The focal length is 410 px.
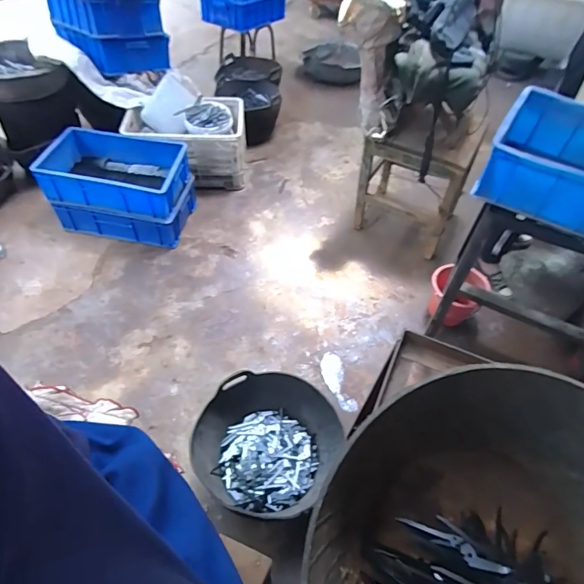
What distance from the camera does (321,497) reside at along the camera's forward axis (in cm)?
41.8

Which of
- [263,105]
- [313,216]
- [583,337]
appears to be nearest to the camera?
[583,337]

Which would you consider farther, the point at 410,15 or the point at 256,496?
the point at 410,15

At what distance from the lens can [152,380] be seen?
144.5cm

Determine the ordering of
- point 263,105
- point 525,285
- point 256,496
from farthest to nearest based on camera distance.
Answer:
1. point 263,105
2. point 525,285
3. point 256,496

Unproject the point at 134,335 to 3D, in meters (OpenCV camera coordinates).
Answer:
(-0.606, 0.176, 1.571)

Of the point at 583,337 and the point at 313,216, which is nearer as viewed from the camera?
the point at 583,337

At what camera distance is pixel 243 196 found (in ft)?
7.47

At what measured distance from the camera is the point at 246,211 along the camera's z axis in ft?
7.30

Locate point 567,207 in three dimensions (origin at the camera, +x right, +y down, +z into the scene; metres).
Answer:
(0.652, -0.194, 0.972)

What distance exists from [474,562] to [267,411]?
83.5 cm

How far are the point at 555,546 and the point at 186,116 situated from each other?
85.98 inches

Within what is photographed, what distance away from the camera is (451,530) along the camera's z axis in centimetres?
54.3

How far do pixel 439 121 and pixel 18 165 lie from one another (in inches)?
82.67

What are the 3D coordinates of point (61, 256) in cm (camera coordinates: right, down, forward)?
(-105.5, -14.8, 191.9)

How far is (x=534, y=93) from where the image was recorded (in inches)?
44.06

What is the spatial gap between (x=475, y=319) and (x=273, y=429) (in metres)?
0.97

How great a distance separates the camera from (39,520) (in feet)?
0.46

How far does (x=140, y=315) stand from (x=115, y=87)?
126.3cm

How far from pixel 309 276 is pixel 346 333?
0.35 metres

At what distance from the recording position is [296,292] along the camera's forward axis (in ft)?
5.76

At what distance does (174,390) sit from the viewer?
55.84 inches

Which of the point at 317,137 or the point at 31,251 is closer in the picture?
the point at 31,251
